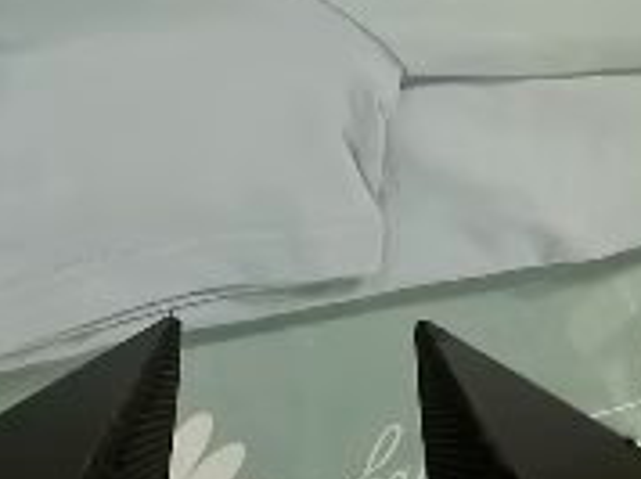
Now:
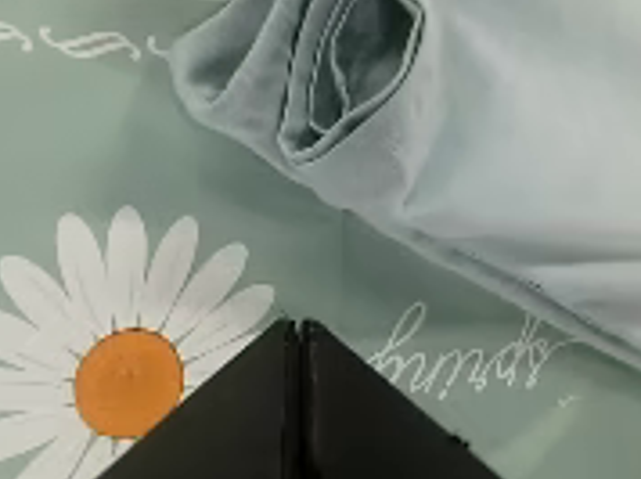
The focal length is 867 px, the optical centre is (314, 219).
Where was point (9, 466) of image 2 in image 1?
out of view
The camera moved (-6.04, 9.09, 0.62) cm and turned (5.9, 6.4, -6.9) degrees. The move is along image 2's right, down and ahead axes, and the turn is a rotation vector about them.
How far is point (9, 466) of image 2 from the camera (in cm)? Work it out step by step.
In image 1: out of view, so can't triangulate
Depth ≈ 27.3 cm
